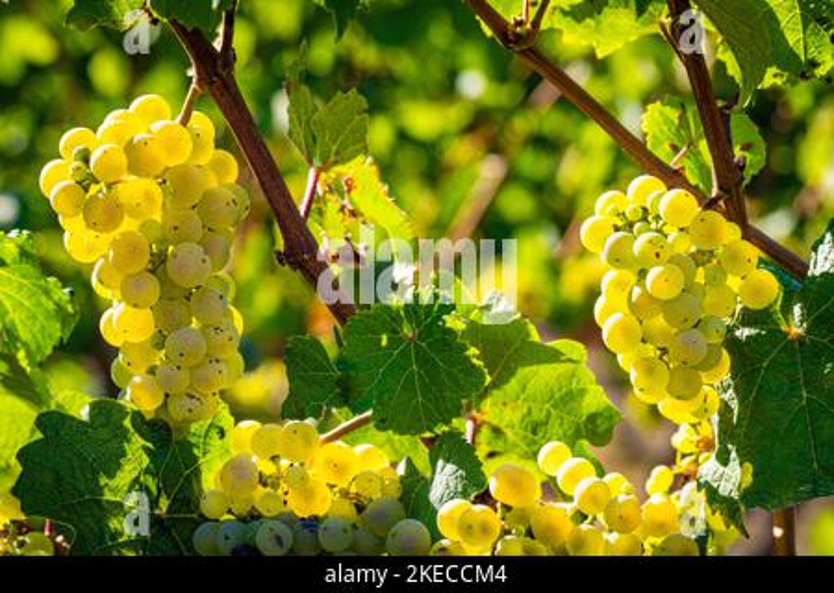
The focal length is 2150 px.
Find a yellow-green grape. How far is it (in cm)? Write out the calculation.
Position in the image: (514, 486)
Edge pixels: (490, 479), (540, 493)
Size in pixels = sqrt((540 - 490)^2 + (493 - 479)^2) = 52 px
True size ≈ 1.7 cm
Depth = focal length * true size / size in pixels = 2150 * 1.7 / 52 = 70.3 cm
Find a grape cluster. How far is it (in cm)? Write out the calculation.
Position in the image: (156, 251)
Edge pixels: (126, 110), (193, 421)
Size in pixels = sqrt((193 - 126)^2 + (421 - 110)^2) = 318 px
True size ≈ 10.9 cm
Depth = focal length * true size / size in pixels = 2150 * 10.9 / 318 = 73.7 cm
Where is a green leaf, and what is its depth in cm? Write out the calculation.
Position in the image: (119, 471)
Edge pixels: (17, 480), (212, 473)
Size in pixels = sqrt((212 - 17)^2 + (480 - 473)^2) = 195 px
True size ≈ 6.7 cm
Depth = focal length * true size / size in pixels = 2150 * 6.7 / 195 = 73.9 cm
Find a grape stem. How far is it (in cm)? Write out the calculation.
Position in the image: (254, 149)
Edge pixels: (173, 19), (340, 319)
Size in pixels = sqrt((340 - 173)^2 + (319 - 19)^2) = 343 px
True size ≈ 12.1 cm
Depth = focal length * true size / size in pixels = 2150 * 12.1 / 343 = 75.8 cm
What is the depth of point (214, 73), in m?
0.750
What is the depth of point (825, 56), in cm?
78.4
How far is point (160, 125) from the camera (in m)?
0.732
